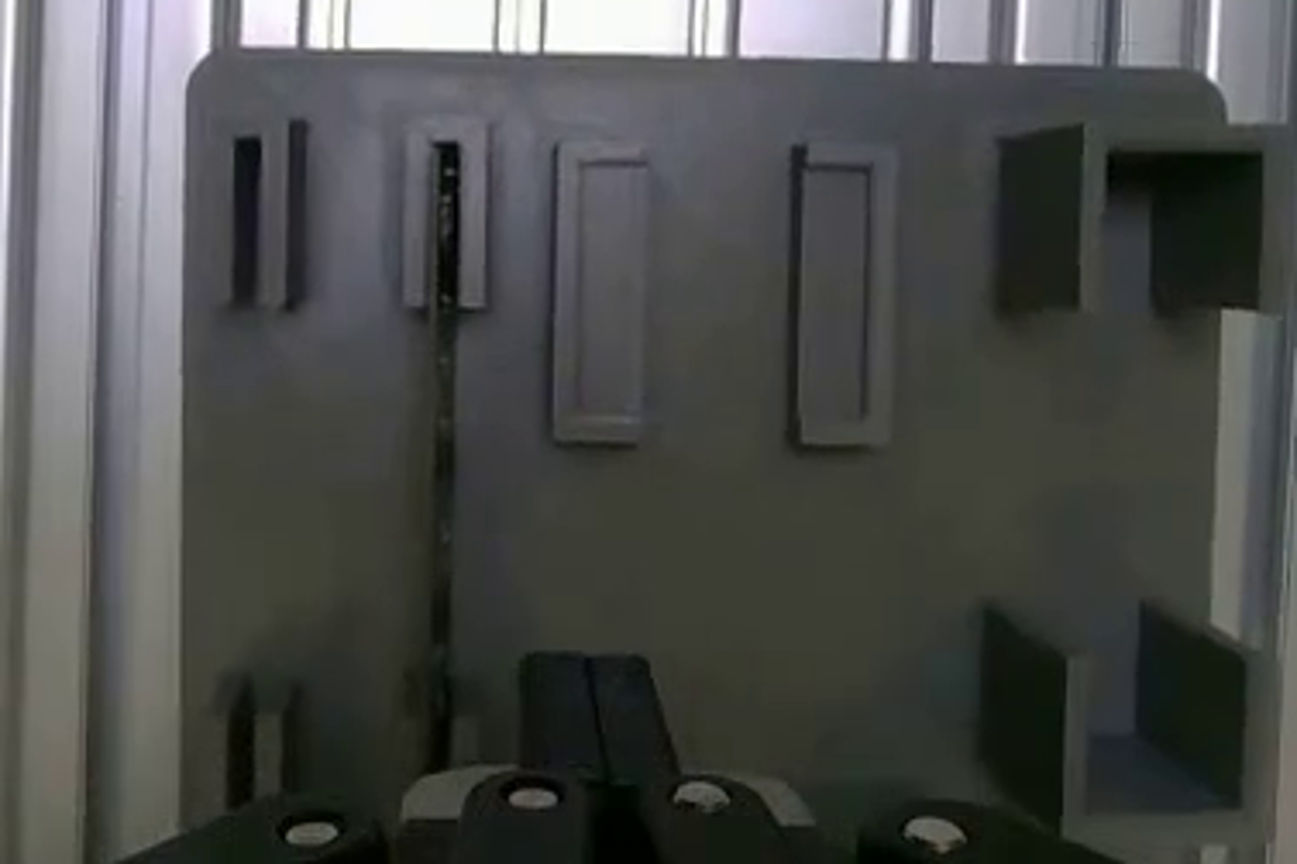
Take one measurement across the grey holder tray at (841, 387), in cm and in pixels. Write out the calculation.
Real size ≈ 20.6 cm
Edge pixels: (186, 427), (1211, 461)
Size in pixels = √((1211 − 186)² + (461 − 427)²) = 1026 px
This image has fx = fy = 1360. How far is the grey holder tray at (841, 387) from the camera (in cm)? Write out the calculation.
Depth = focal length × real size ÷ size in pixels = 1360 × 20.6 ÷ 1026 = 27.3 cm
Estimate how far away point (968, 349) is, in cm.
26.9
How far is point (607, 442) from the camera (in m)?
0.268
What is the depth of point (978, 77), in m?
0.269
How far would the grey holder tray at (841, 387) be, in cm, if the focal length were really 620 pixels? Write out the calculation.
Depth = focal length × real size ÷ size in pixels = 620 × 20.6 ÷ 1026 = 12.4 cm
